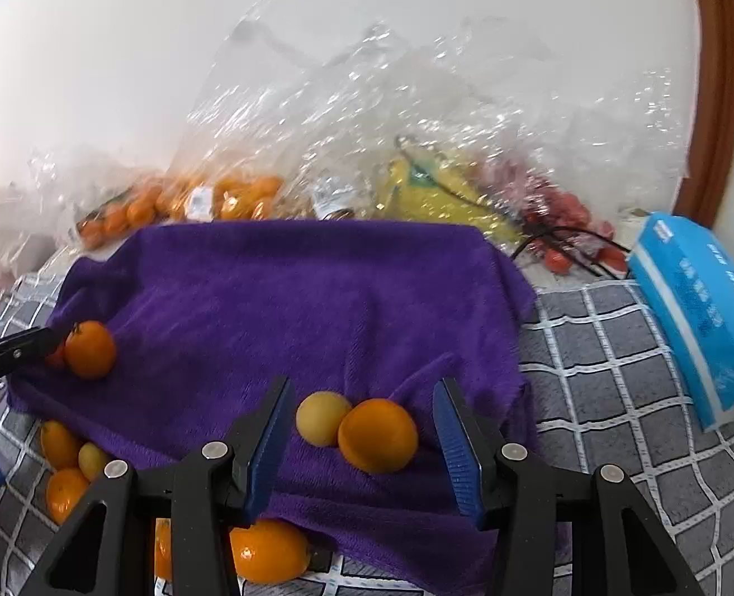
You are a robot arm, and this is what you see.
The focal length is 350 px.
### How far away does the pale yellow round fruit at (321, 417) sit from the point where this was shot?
6.0 in

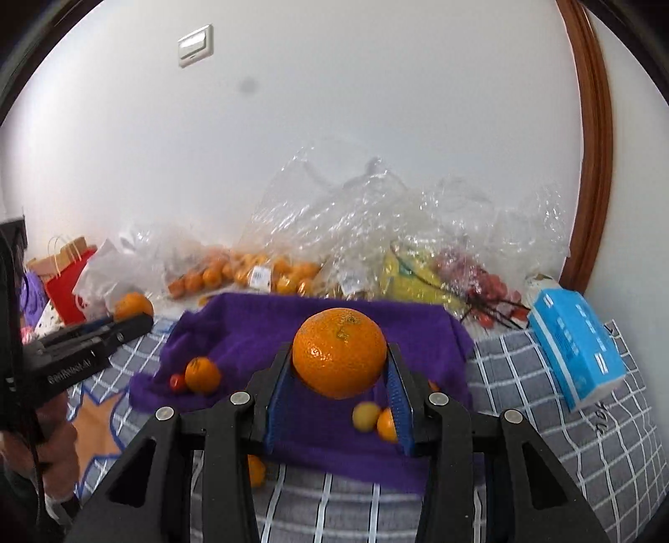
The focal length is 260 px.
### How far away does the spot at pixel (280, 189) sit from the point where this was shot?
14.9 in

